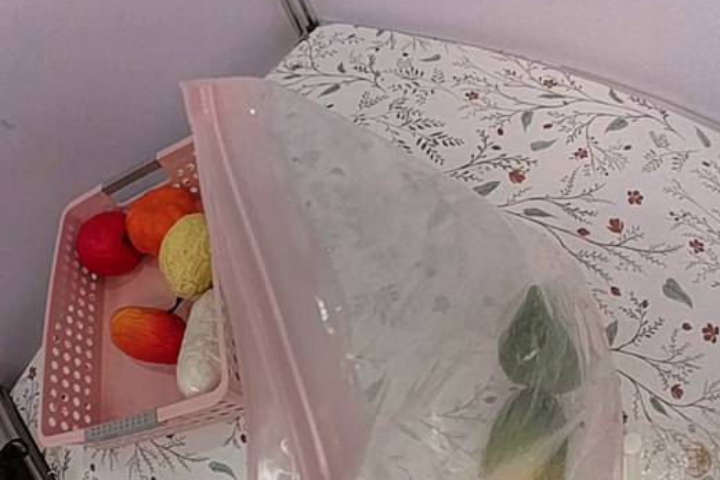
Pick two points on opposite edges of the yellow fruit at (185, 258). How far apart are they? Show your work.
Physical size ≈ 7.7 cm
Edges: (182, 218), (188, 298)
Size in the image = √((188 − 182)² + (298 − 218)²) = 80 px
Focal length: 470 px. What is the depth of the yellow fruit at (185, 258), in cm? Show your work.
Distance = focal length × physical size ÷ size in the image = 470 × 7.7 ÷ 80 = 45.2 cm
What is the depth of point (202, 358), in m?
0.35
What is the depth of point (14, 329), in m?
0.56
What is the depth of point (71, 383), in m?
0.43
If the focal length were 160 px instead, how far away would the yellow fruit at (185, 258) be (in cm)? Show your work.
Distance = focal length × physical size ÷ size in the image = 160 × 7.7 ÷ 80 = 15.4 cm
